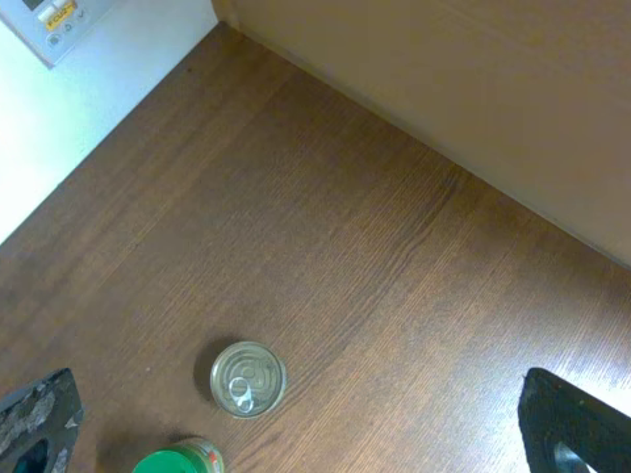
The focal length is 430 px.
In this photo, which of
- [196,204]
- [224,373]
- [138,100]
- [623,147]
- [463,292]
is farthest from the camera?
[138,100]

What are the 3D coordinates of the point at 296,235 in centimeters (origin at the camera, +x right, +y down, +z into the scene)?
(-2.3, -0.1, 51.1)

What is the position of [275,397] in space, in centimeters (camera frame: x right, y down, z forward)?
(-4.1, 16.2, 42.8)

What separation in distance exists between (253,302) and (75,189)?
0.927ft

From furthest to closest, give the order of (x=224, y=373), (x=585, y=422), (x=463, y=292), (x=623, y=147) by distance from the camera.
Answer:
(x=463, y=292)
(x=224, y=373)
(x=623, y=147)
(x=585, y=422)

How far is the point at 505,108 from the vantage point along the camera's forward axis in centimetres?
40.7

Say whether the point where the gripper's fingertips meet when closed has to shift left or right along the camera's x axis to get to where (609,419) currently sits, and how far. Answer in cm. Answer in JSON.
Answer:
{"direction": "right", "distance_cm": 5.0}

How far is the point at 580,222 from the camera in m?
0.469

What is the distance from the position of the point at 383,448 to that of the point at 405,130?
0.369 m

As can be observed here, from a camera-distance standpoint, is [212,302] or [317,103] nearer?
[212,302]

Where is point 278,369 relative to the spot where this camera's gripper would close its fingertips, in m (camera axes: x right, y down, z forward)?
(-0.035, 0.102, 0.340)

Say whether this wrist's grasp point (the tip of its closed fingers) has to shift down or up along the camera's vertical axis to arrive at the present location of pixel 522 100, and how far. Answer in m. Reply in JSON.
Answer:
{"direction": "up", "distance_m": 0.157}

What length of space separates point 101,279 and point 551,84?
50.9 centimetres

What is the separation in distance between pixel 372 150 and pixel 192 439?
391 millimetres

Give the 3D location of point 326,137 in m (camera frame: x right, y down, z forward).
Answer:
(0.014, -0.127, 0.548)

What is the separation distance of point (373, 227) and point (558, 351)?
0.235m

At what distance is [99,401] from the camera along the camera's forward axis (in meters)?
0.464

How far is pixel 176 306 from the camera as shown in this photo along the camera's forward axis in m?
0.491

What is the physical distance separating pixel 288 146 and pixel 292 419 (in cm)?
32.4

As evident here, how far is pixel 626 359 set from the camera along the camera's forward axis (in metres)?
0.452

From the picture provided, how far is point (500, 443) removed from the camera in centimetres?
43.3

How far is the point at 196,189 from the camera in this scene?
0.535 meters

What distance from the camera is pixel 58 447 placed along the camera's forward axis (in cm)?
8.0

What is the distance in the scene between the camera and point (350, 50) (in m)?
0.485

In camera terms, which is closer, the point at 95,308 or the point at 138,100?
the point at 95,308

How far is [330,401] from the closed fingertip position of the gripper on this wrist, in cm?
38.5
